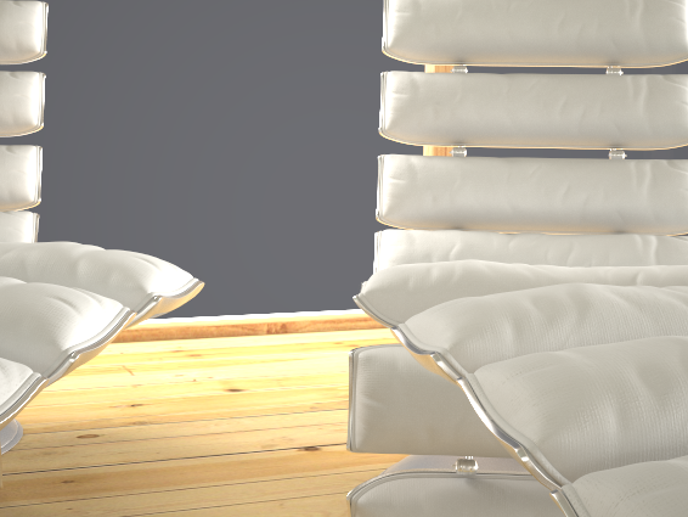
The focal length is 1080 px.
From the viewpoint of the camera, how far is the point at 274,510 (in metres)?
1.63

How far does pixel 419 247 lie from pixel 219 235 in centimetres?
119

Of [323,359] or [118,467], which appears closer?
[118,467]

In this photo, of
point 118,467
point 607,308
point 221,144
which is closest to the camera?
point 607,308

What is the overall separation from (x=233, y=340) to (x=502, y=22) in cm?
128

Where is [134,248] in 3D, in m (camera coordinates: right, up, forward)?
(-0.55, 0.03, 2.82)

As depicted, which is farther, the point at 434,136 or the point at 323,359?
the point at 323,359

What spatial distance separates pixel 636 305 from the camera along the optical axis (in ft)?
2.88

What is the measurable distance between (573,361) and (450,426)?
1.81ft

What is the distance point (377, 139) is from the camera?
9.90 ft

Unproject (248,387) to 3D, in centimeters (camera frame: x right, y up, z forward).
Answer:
(-21, -28, 236)

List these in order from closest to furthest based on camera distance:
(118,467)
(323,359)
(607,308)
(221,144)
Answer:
(607,308), (118,467), (323,359), (221,144)

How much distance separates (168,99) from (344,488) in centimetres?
140

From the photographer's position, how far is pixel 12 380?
847 millimetres

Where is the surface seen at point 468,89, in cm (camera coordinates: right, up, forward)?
(22, 30, 188)

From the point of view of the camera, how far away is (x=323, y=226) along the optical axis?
9.82 ft

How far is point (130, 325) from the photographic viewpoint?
1.07m

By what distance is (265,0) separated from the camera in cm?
286

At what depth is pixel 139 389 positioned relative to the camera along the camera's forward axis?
2324 millimetres

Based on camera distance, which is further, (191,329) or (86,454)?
(191,329)

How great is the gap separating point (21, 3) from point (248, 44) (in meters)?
0.78

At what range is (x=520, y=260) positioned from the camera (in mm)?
1775

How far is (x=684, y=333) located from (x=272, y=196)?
6.97 ft
